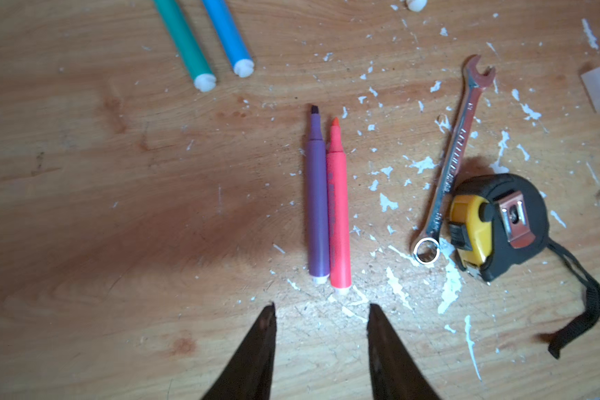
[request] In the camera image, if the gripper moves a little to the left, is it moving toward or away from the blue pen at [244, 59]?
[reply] Toward
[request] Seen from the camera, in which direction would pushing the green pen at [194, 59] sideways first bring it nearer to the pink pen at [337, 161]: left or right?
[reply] Right
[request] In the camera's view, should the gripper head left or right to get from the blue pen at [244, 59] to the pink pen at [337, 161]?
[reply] Right
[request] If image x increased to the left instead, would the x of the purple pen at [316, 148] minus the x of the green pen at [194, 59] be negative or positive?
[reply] Negative
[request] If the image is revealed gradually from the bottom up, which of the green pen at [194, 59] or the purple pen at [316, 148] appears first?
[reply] The purple pen
